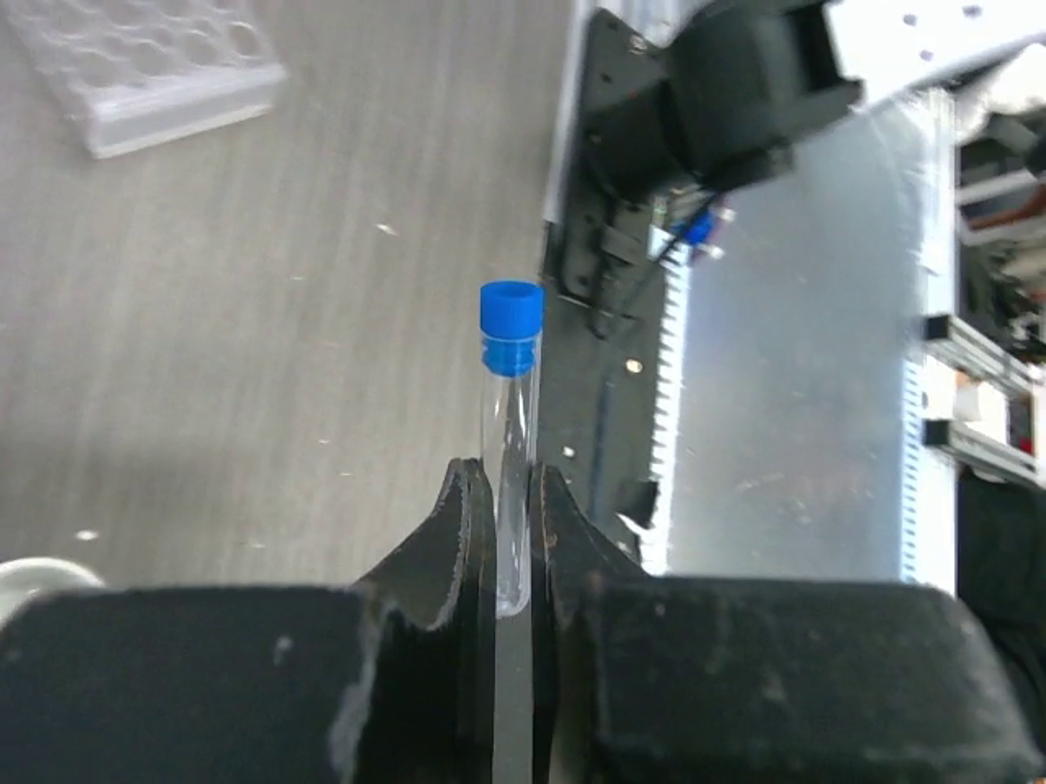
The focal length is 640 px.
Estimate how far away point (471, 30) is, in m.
0.37
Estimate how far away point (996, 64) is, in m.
0.31
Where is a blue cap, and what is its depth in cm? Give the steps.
Location: (510, 302)
Edge pixels: (511, 281), (511, 376)
Size in the image = 376 − 281 = 95 px
Real size ≈ 1.9 cm
Depth = focal length × real size ÷ size in the image = 640 × 1.9 ÷ 95 = 12.8 cm
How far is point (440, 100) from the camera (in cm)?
35.0
